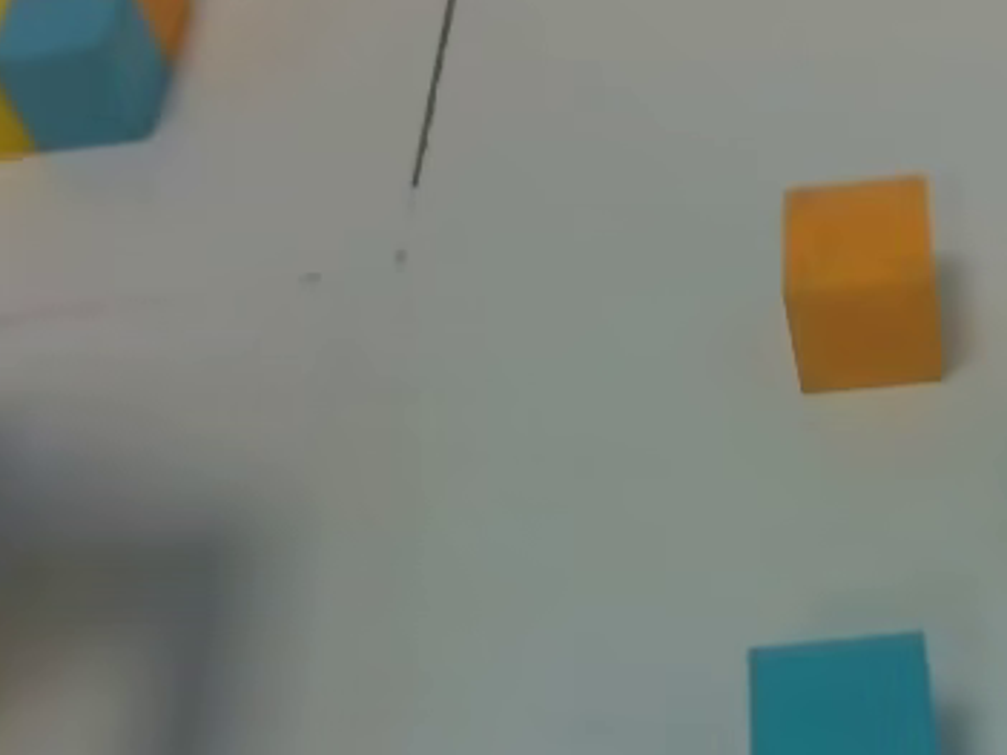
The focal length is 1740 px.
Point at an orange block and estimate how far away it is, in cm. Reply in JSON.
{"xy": [862, 299], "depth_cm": 46.1}
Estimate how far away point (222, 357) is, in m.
0.533
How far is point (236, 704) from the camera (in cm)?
45.2
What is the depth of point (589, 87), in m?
0.599
